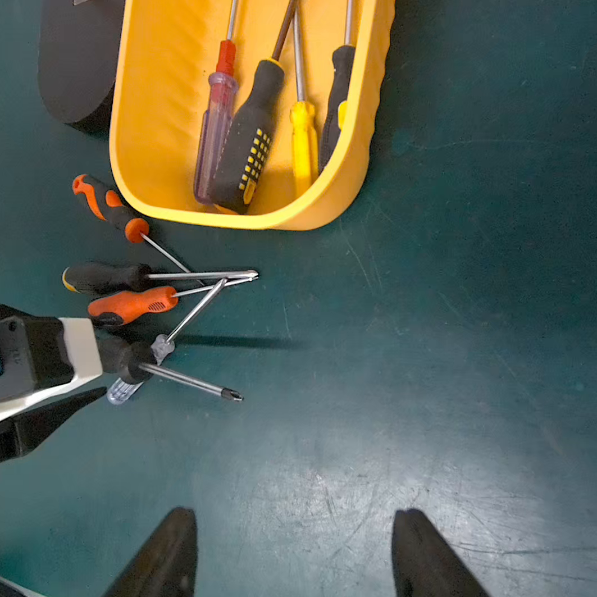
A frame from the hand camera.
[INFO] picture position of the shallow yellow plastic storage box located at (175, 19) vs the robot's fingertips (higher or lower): higher
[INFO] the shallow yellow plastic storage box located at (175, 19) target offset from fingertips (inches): left 2.9, up 5.7 and forward 9.9
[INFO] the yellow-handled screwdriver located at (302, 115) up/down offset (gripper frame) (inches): up 3.5
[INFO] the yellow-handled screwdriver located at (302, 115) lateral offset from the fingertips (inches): right 0.5
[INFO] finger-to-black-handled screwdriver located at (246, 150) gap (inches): 8.7
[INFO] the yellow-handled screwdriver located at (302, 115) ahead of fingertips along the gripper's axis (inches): 8.2
